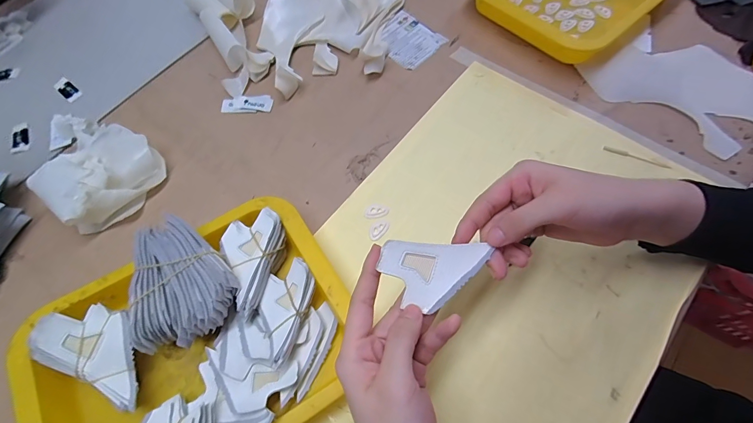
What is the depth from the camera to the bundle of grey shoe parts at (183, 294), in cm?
31.1
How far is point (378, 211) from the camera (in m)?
0.385
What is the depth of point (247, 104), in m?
0.456
